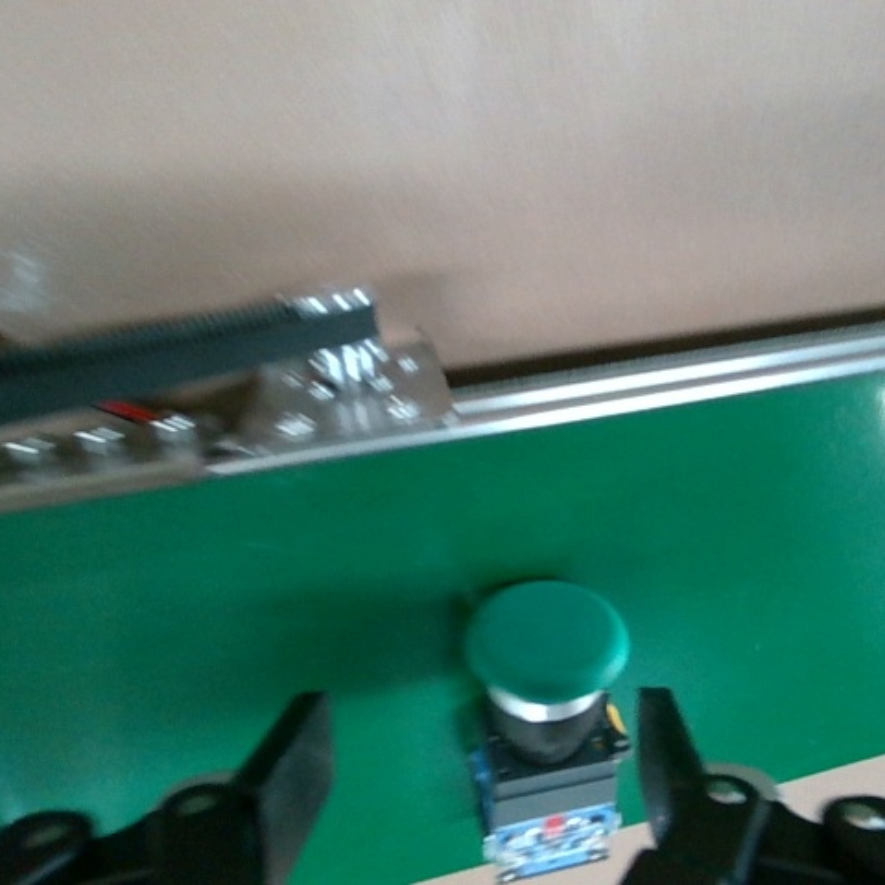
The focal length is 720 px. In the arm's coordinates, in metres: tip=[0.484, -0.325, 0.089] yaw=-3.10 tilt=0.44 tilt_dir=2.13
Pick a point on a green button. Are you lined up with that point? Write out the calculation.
Green button: pixel (548, 640)
Going straight down, the gripper lands at: (475, 675)
Gap right in the picture ≈ 0.019 m
Gap up in the picture ≈ 0.006 m
Picture right, in the arm's axes = (cos(yaw), sin(yaw)) = (cos(-3.10), sin(-3.10)) = (-0.999, -0.042)
Picture up, in the arm's axes = (-sin(yaw), cos(yaw)) = (0.042, -0.999)
Move = gap right * picture right + gap up * picture up = 0.019 * (-0.999, -0.042) + 0.006 * (0.042, -0.999) = (-0.019, -0.007) m
Target = tip + move = (0.484, -0.325) + (-0.019, -0.007) = (0.465, -0.332) m
Length of the move = sqrt((-0.019)^2 + (-0.007)^2) = 0.02025 m
Lined up (within 0.02 m)? 0.02025 >= 0.02, so no
